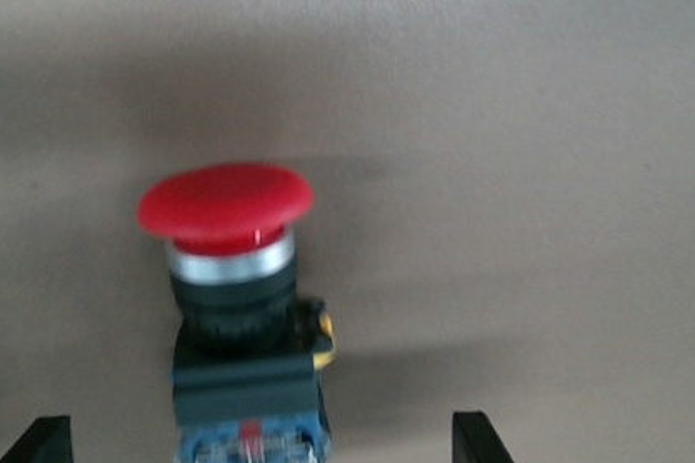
From the fingertips, how would one move along the gripper's axes to arrive at the red button located at 229,290?
[A] left: 0.7 cm, then down: 3.8 cm, then back: 1.1 cm
[B] left: 0.7 cm, then up: 3.8 cm, then back: 1.1 cm
B

